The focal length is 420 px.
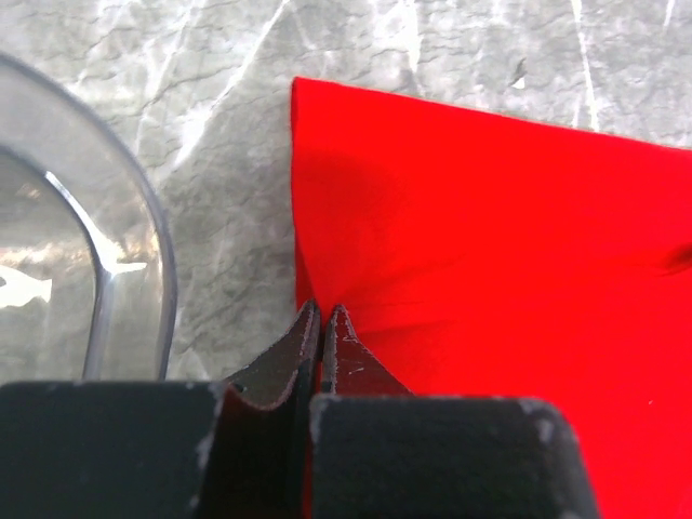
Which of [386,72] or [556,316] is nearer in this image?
[386,72]

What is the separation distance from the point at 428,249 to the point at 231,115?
0.099m

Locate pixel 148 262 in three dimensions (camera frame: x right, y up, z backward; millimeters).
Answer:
(-74, 0, -159)

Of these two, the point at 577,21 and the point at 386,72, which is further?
the point at 577,21

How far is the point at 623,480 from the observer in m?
0.238

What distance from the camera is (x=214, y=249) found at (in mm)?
168

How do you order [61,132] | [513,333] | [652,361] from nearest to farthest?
[61,132] → [513,333] → [652,361]

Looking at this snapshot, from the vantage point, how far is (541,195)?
202mm

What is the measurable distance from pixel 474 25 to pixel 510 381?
0.568 ft

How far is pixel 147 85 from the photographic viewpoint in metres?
0.156

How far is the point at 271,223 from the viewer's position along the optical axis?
174 mm

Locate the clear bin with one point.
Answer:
[119, 249]

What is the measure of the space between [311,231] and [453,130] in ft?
0.263

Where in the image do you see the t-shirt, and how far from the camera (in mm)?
(487,260), 196 mm

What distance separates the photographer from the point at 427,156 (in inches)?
7.31

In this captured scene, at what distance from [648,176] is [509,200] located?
3.61 inches

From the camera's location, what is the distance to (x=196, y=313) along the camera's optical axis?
0.167 m

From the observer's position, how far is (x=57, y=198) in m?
0.148

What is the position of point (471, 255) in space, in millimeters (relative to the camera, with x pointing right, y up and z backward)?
(58, 3, -193)
